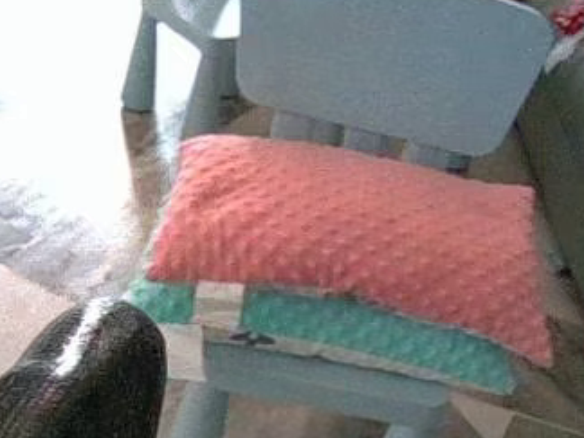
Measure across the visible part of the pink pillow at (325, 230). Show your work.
Real size ≈ 40.0 cm
Edge pixels: (170, 197), (536, 276)
Apparent size = √((536 - 170)² + (276 - 197)²) = 374 px
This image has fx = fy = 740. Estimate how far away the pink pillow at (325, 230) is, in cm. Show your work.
Depth = focal length × real size / apparent size = 740 × 40.0 / 374 = 79.1 cm
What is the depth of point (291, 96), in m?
0.895
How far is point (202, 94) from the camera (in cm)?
153.4
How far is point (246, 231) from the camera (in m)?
0.734
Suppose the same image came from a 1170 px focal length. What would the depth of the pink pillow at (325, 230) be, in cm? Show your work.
Depth = focal length × real size / apparent size = 1170 × 40.0 / 374 = 125.1 cm
